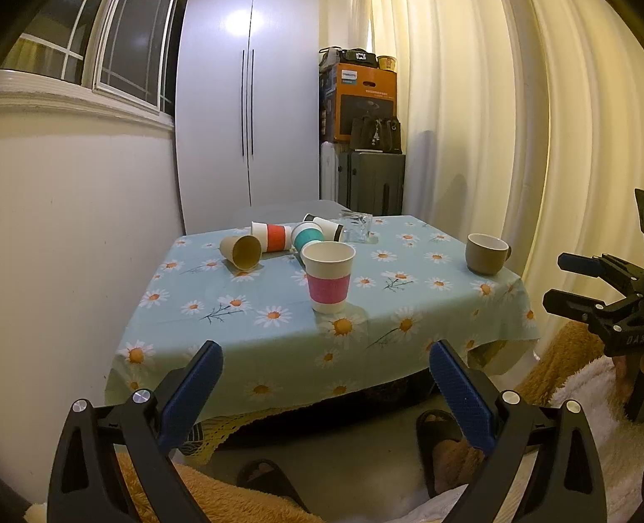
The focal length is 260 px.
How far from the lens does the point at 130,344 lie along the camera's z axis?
0.289m

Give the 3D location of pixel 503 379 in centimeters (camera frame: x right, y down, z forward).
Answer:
(64.3, 41.2, 67.3)

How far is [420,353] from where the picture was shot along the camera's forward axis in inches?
16.55

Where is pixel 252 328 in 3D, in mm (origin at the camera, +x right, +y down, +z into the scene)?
(-97, 94, 345)

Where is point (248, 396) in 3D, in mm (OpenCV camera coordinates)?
(-114, 207, 347)

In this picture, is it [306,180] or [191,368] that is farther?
[306,180]

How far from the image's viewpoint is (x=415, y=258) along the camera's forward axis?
56.1 centimetres

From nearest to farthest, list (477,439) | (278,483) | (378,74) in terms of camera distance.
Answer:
(477,439) → (278,483) → (378,74)

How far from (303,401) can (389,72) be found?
5.909ft

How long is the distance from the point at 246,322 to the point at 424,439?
538mm

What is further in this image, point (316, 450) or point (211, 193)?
point (211, 193)

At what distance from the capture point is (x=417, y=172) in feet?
4.289

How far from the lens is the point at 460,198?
116.2 cm

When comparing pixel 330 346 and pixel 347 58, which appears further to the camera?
pixel 347 58

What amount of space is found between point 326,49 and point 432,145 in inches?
41.44

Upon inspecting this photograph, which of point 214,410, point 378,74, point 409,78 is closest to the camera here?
point 214,410

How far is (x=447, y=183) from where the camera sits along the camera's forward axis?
1.166 meters

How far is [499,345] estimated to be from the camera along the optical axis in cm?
50.1

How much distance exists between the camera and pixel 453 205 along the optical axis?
118.8cm

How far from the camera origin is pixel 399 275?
1.588 feet

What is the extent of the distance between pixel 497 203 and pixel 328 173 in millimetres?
1150

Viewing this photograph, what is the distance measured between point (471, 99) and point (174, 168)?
6.083ft

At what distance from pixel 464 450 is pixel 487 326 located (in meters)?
0.268
